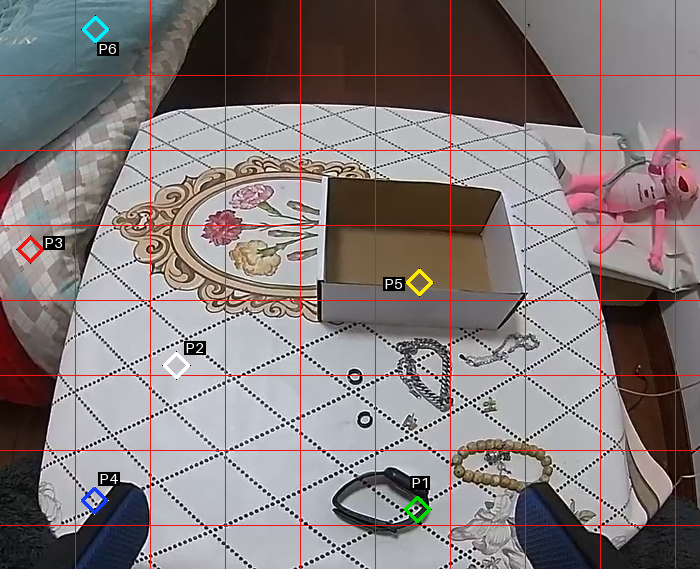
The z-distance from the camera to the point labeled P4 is 12.4 in.
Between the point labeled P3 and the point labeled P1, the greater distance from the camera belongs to the point labeled P3.
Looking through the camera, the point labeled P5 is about 17.6 in away.
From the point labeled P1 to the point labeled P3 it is 19.8 in.
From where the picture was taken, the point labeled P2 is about 15.3 in away.
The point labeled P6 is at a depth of 19.7 in.
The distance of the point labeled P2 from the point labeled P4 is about 5.9 in.
